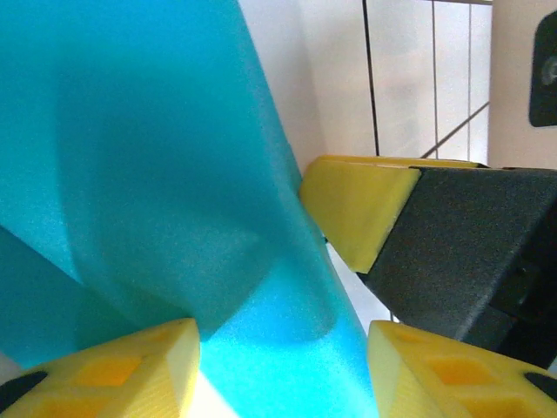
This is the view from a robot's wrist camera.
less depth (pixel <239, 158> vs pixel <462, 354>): pixel <462, 354>
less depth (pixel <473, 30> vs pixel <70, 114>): pixel <70, 114>
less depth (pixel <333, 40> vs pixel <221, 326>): pixel <221, 326>
